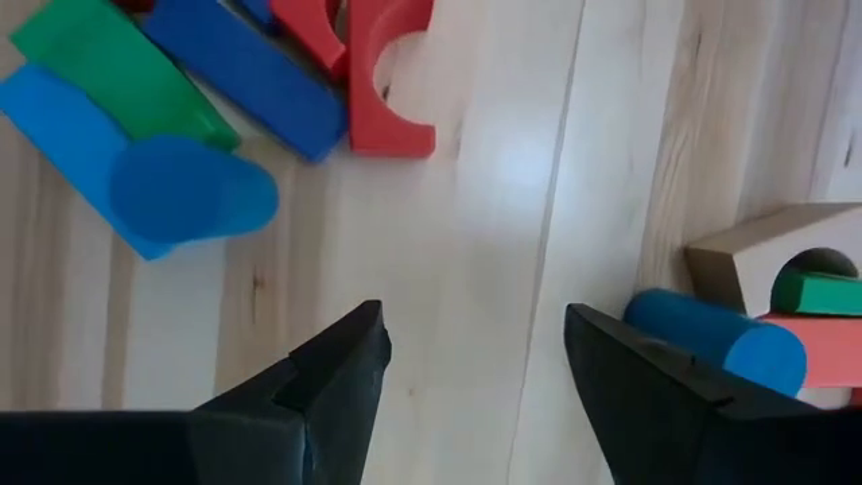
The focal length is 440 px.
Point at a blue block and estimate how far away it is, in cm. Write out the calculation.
Location: (217, 46)
Opposite edges: (228, 97), (269, 44)
Span in pixels = sqrt((269 - 228)^2 + (97 - 44)^2) = 67 px
Real span: about 2.4 cm
Depth = focal length * real span / span in pixels = 440 * 2.4 / 67 = 15.8 cm
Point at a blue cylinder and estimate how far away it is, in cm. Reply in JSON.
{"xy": [749, 348], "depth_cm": 14.0}
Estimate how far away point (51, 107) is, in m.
0.151
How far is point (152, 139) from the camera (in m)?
0.115
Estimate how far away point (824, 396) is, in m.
0.214
